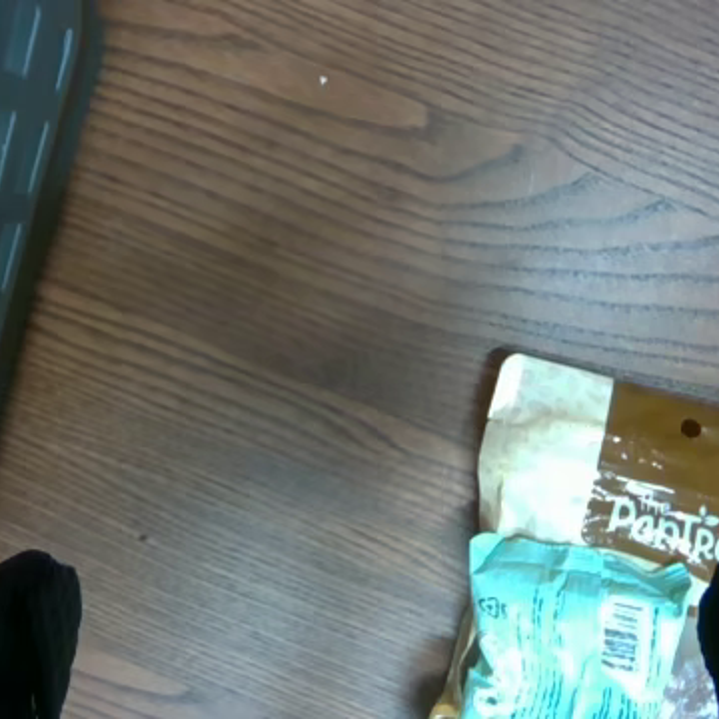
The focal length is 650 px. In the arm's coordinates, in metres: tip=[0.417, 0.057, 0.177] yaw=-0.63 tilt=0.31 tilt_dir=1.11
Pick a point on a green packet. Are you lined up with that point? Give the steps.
Green packet: pixel (580, 612)
Going straight down, the gripper lands at: (401, 376)
Gap right in the picture ≈ 0.067 m
Gap up in the picture ≈ -0.077 m
Picture right, in the arm's axes = (cos(yaw), sin(yaw)) = (cos(-0.63), sin(-0.63)) = (0.808, -0.589)
Picture up, in the arm's axes = (-sin(yaw), cos(yaw)) = (0.589, 0.808)
Move = gap right * picture right + gap up * picture up = 0.067 * (0.808, -0.589) + (-0.077) * (0.589, 0.808) = (0.009, -0.102) m
New position = tip + move = (0.417, 0.057) + (0.009, -0.102) = (0.426, -0.045) m
Length of the move = sqrt(0.009^2 + (-0.102)^2) = 0.102 m
Lined up (within 0.02 m)? 0.102 >= 0.02, so no
